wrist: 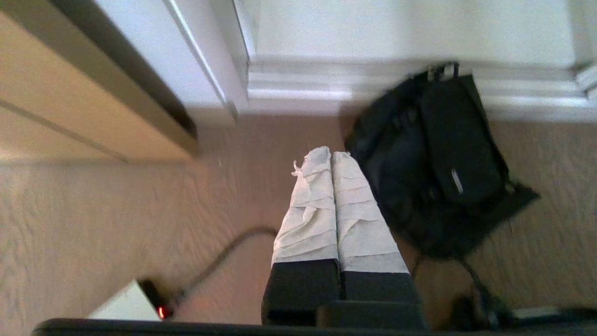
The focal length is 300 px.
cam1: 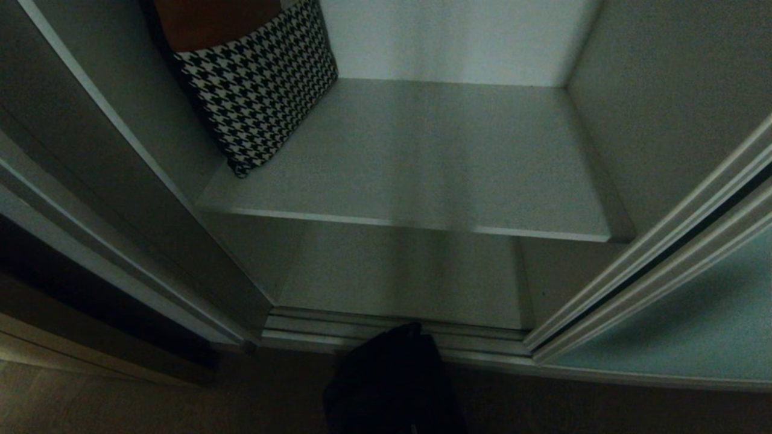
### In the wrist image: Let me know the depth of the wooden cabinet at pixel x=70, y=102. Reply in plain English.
It's 14.8 inches away.

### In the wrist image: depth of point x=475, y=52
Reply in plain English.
I'd estimate 26.1 inches.

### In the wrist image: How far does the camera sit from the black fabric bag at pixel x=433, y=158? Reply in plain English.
Roughly 23.9 inches.

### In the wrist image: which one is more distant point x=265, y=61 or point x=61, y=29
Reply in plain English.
point x=265, y=61

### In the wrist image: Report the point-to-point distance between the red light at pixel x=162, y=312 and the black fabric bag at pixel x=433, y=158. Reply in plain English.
Somewhere around 24.3 inches.

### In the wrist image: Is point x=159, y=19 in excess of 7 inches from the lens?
yep

